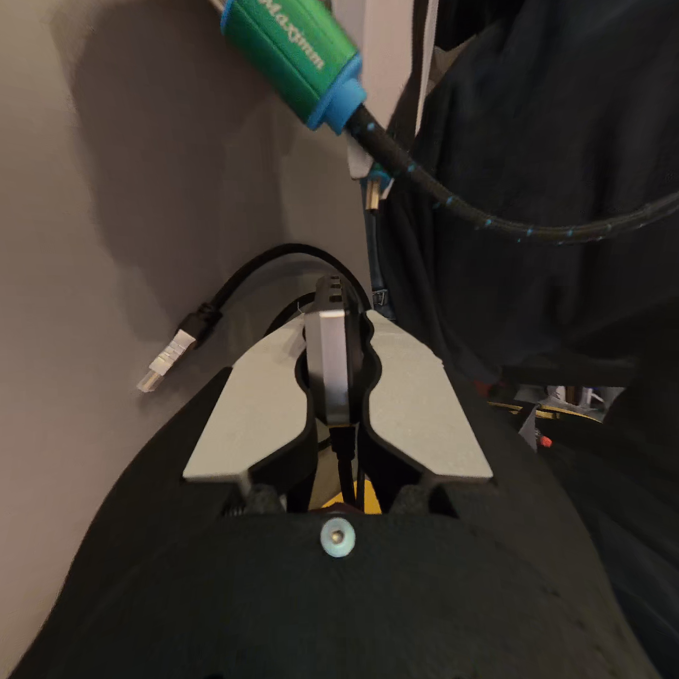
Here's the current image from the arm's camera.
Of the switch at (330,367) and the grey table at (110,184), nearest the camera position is the switch.
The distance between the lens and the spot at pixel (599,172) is 22.9 centimetres.
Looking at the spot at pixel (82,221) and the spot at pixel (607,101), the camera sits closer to the spot at pixel (82,221).
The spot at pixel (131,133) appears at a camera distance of 15.0 centimetres.
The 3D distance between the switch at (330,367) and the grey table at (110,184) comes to 15.6 centimetres.
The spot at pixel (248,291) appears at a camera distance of 20.1 centimetres.
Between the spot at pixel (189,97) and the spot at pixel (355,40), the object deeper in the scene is the spot at pixel (189,97).
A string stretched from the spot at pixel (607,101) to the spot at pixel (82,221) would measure 35.7 centimetres.
